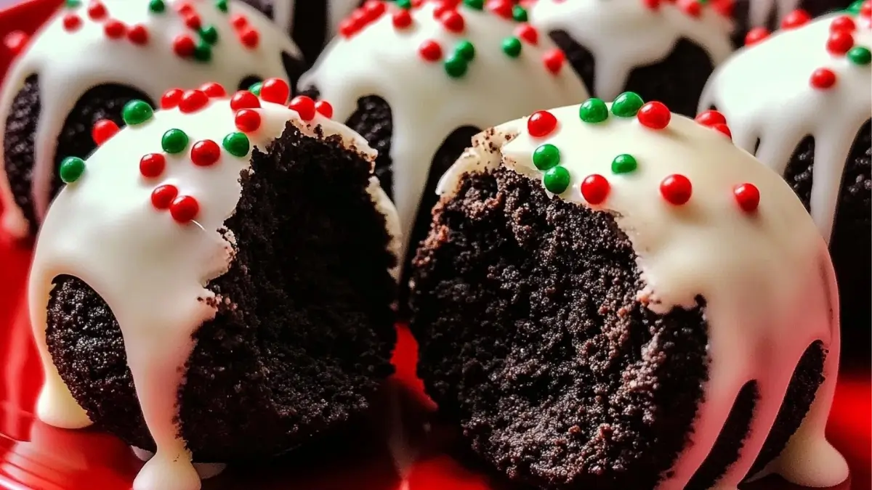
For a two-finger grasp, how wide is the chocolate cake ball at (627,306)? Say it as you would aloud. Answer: thirty-eight millimetres
